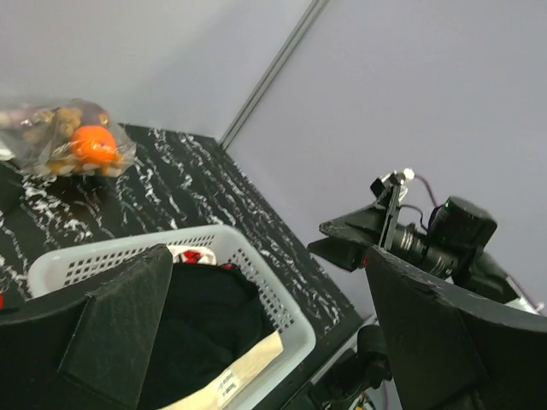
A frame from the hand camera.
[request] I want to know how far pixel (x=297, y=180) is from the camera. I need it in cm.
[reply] about 102.8 cm
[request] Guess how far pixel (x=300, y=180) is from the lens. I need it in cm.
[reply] about 102.2 cm
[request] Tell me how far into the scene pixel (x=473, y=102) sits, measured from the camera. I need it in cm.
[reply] about 76.4 cm
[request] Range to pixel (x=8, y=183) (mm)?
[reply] about 526 mm
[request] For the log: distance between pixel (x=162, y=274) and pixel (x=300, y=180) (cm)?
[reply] about 90.5 cm
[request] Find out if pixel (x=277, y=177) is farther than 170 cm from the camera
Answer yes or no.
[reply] no
